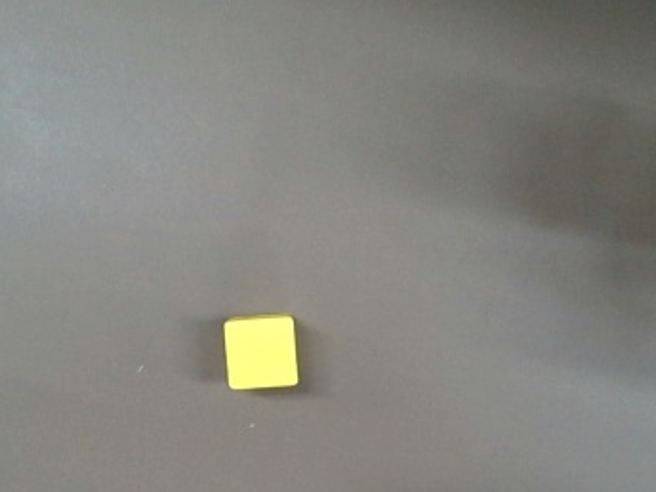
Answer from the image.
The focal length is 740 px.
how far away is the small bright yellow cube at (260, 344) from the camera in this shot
approximately 53 centimeters
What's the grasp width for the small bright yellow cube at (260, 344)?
approximately 5 centimeters
